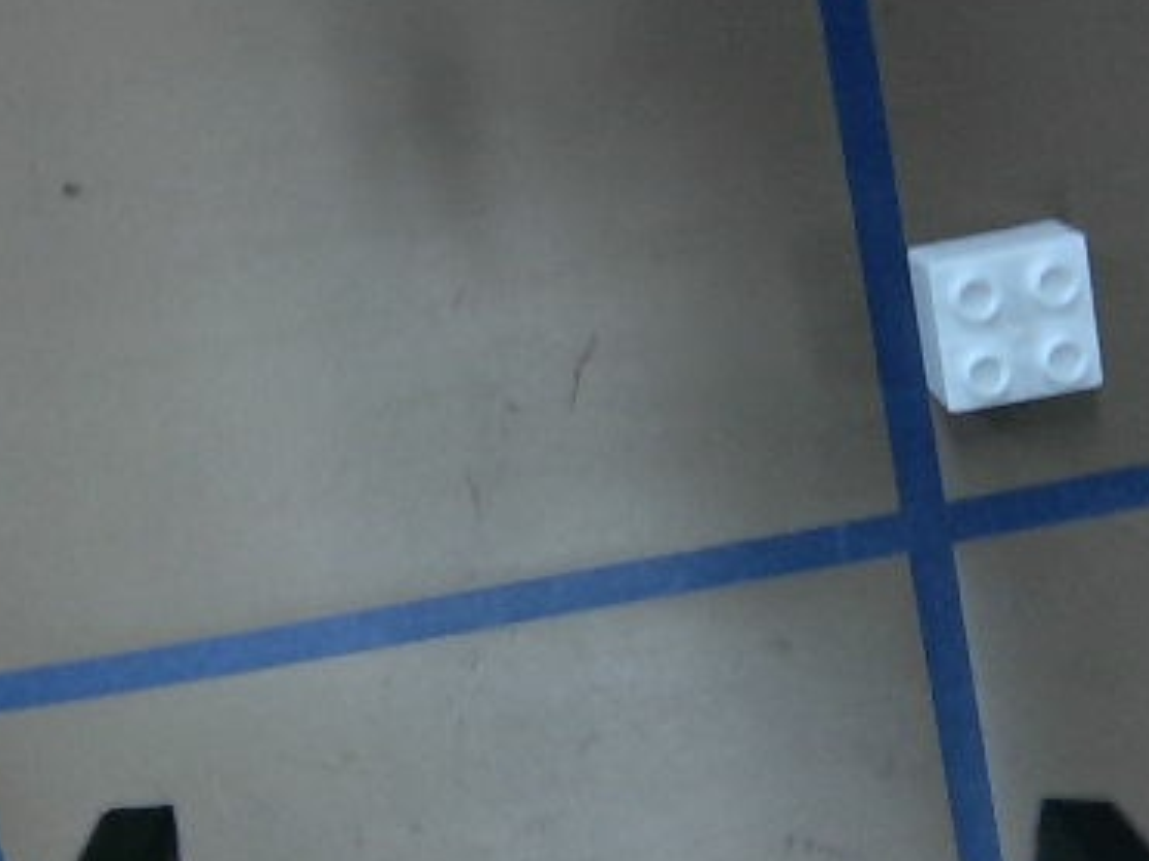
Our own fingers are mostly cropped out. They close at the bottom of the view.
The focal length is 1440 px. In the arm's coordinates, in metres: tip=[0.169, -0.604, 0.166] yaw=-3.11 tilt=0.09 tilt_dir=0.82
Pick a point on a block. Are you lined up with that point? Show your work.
Block: pixel (1001, 295)
Where the gripper would land: (608, 429)
Error right in the picture: about 0.080 m
Error up in the picture: about 0.033 m
Picture right, in the arm's axes = (cos(yaw), sin(yaw)) = (cos(-3.11), sin(-3.11)) = (-1.000, -0.032)
Picture up, in the arm's axes = (-sin(yaw), cos(yaw)) = (0.032, -1.000)
Move = error right * picture right + error up * picture up = 0.080 * (-1.000, -0.032) + 0.033 * (0.032, -1.000) = (-0.079, -0.036) m
New position = tip + move = (0.169, -0.604) + (-0.079, -0.036) = (0.090, -0.640) m
Length of the move = sqrt((-0.079)^2 + (-0.036)^2) = 0.087 m
Lined up (within 0.02 m)? 0.087 >= 0.02, so no
